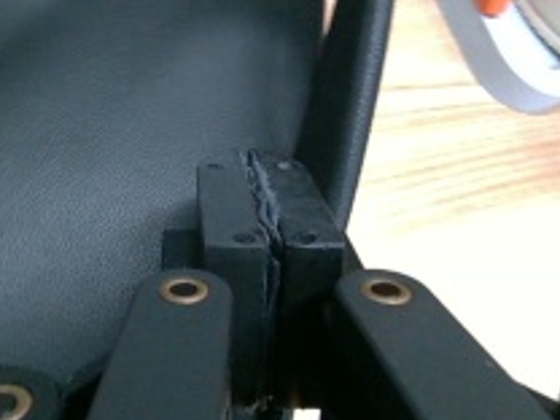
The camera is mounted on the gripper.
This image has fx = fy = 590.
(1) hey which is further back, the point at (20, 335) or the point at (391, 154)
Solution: the point at (391, 154)
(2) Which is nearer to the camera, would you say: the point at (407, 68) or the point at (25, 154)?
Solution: the point at (25, 154)
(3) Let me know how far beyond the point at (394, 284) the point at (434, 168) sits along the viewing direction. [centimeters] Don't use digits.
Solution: ten centimetres
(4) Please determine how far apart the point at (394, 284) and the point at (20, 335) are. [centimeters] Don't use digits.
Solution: seven centimetres
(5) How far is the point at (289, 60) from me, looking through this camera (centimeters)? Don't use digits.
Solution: sixteen centimetres
